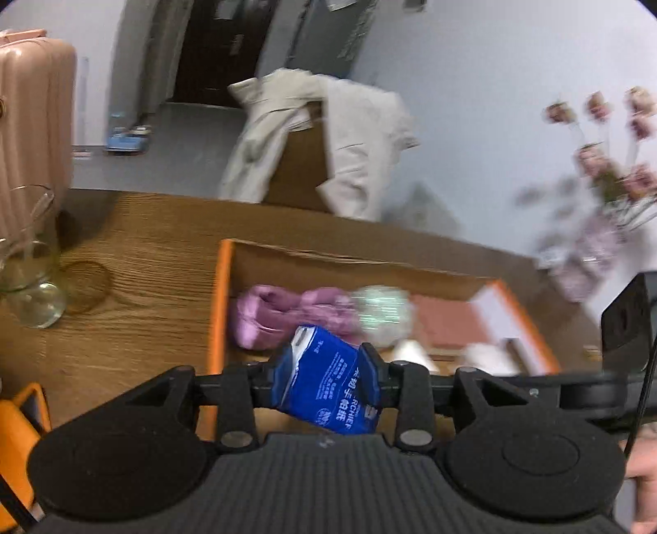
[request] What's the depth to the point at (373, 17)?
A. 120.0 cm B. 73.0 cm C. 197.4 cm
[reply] C
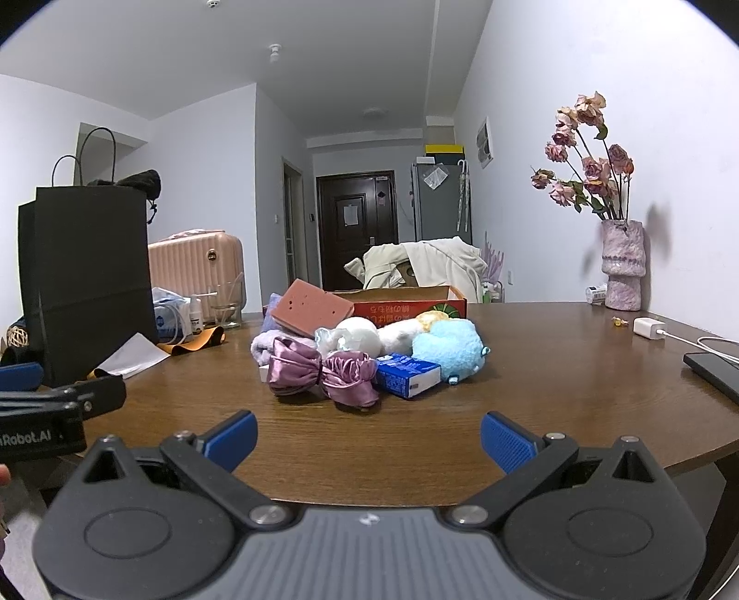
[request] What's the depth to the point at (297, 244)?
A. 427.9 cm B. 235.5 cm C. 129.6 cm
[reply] A
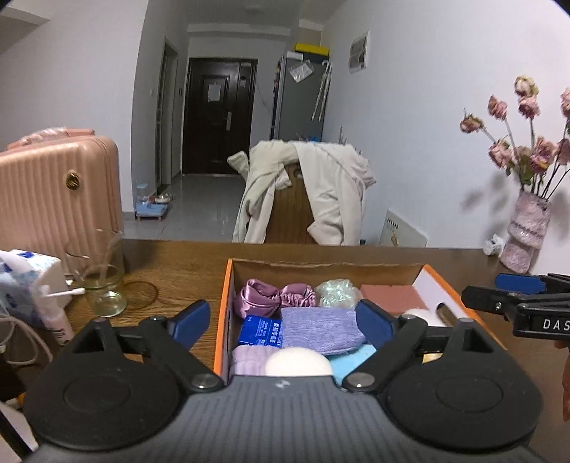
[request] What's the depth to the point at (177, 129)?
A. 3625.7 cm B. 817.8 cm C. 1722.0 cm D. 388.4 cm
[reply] D
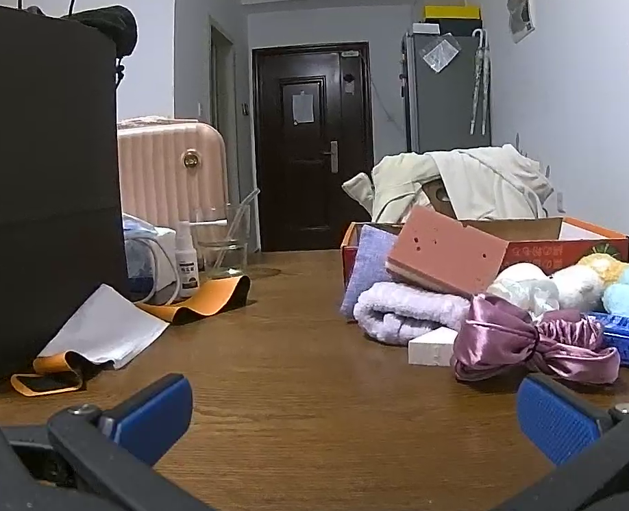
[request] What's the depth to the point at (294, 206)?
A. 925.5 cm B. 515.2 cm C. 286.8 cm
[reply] B
